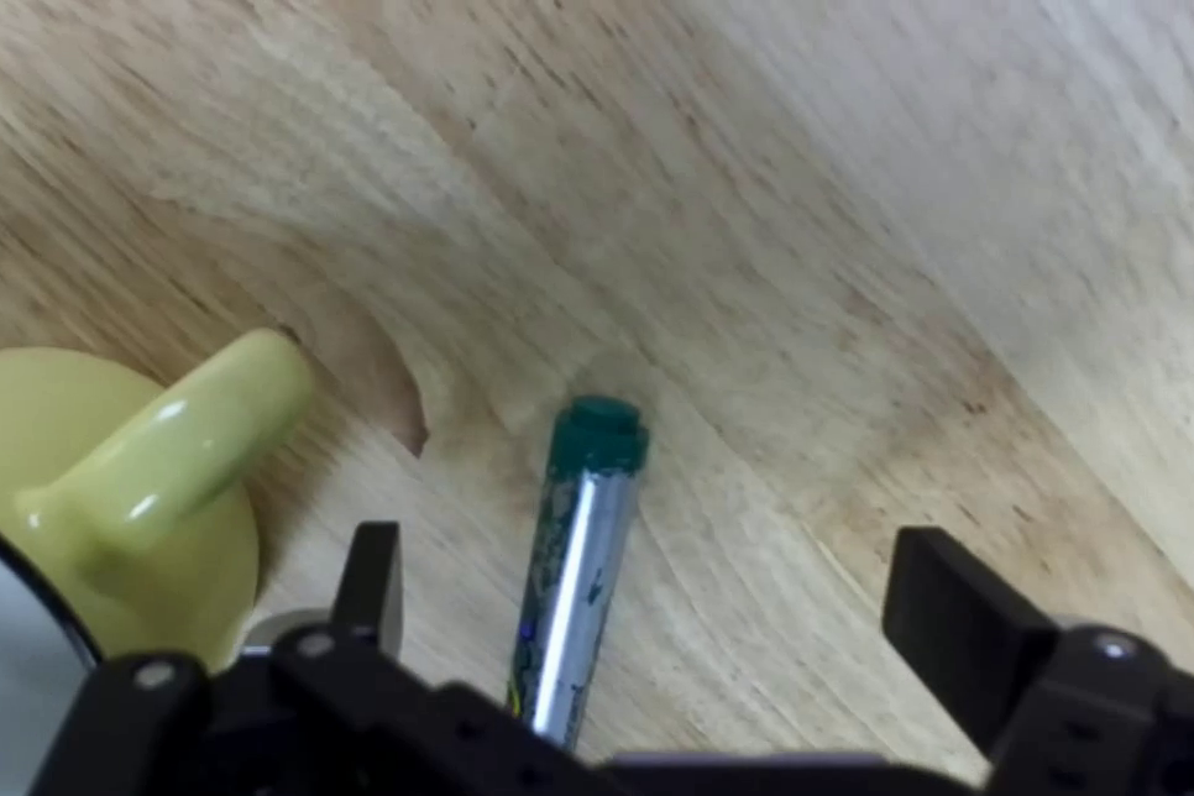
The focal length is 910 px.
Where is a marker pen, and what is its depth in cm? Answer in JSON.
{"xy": [577, 582], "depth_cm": 18.6}
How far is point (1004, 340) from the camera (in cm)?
18.7
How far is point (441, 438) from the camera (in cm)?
19.7
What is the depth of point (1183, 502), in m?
0.195
